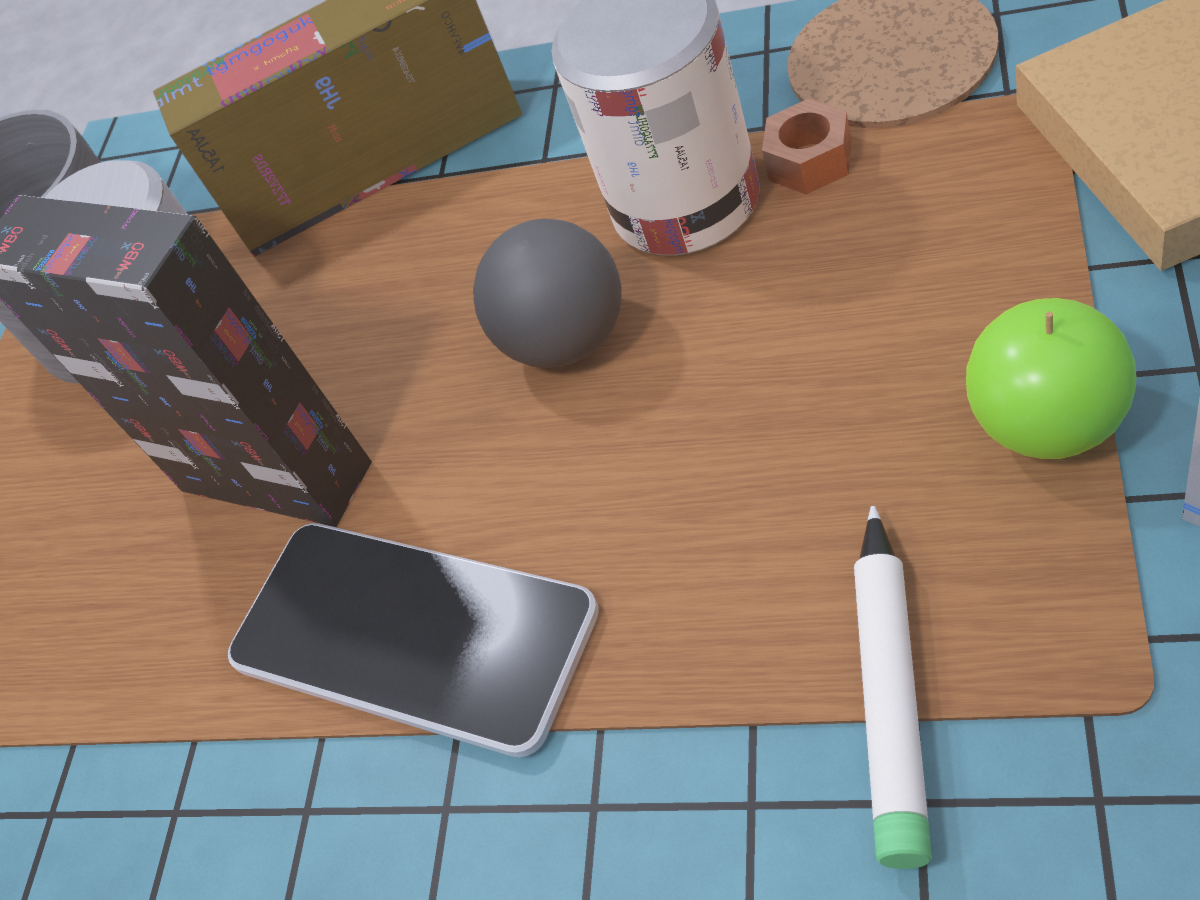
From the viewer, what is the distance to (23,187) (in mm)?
700

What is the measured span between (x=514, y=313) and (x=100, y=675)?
0.243 meters

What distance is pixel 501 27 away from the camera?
6.572 feet

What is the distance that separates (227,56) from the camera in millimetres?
681

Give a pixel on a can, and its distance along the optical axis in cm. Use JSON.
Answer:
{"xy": [659, 120], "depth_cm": 57.1}

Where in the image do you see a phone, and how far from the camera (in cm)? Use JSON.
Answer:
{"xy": [417, 637], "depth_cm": 54.8}

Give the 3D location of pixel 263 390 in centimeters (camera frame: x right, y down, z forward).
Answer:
(-13.6, -2.4, 54.2)

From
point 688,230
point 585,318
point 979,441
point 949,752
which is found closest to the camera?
point 949,752

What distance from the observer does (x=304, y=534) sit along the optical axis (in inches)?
23.43

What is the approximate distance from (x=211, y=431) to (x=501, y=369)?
139 millimetres

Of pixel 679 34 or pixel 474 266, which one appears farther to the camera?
pixel 474 266

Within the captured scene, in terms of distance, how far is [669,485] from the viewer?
0.568 metres

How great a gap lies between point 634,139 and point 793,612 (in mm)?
215

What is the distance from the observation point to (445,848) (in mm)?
504

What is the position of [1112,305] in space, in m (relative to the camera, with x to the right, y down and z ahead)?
(0.215, -0.061, 0.563)

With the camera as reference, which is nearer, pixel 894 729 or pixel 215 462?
pixel 894 729

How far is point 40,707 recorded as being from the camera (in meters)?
0.590

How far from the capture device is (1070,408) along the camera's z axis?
1.594 ft

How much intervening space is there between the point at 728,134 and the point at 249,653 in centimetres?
30.7
